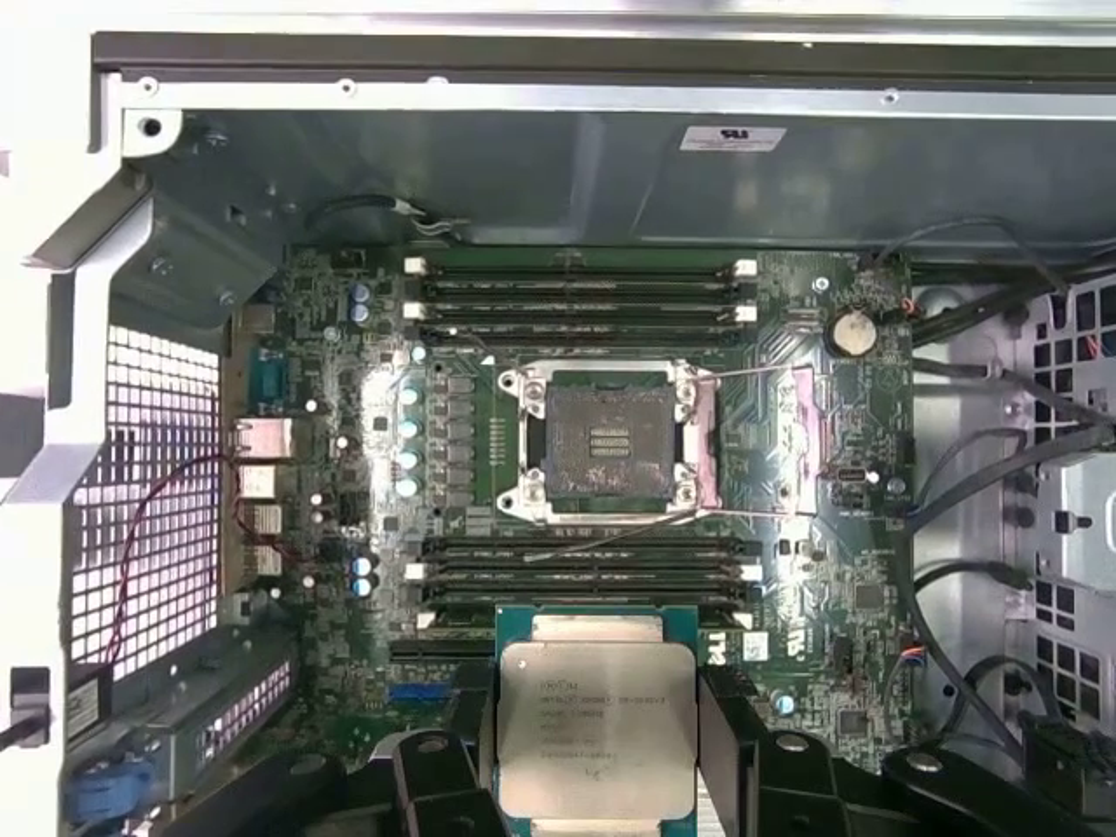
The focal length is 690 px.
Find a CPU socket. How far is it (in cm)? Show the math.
Position in the image: (614, 431)
Endpoints: (518, 442), (710, 442)
Apparent size = 710 - 518 = 192 px
Actual size: about 8.8 cm
Distance from the camera = focal length * actual size / apparent size = 690 * 8.8 / 192 = 31.6 cm
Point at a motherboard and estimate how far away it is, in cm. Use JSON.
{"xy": [482, 428], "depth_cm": 32.1}
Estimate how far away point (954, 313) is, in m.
0.333
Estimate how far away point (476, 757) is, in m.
0.110
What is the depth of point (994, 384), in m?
0.339
